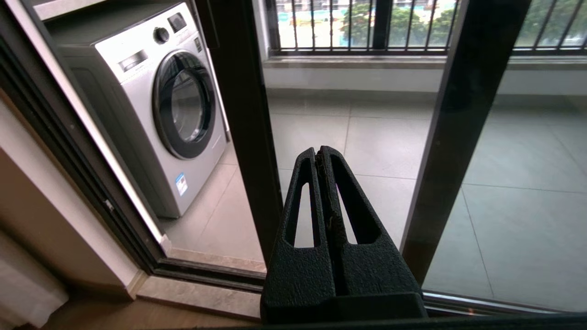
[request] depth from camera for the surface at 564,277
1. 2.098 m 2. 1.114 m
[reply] 2. 1.114 m
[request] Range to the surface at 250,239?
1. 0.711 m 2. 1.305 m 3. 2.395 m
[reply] 2. 1.305 m
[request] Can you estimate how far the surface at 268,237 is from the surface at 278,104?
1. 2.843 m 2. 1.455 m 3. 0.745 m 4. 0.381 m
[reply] 2. 1.455 m
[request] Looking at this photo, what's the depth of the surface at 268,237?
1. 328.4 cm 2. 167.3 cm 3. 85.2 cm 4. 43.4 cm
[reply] 3. 85.2 cm
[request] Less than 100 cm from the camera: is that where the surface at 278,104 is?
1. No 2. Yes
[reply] 1. No
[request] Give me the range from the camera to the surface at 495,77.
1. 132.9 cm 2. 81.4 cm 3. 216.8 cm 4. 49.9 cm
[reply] 4. 49.9 cm
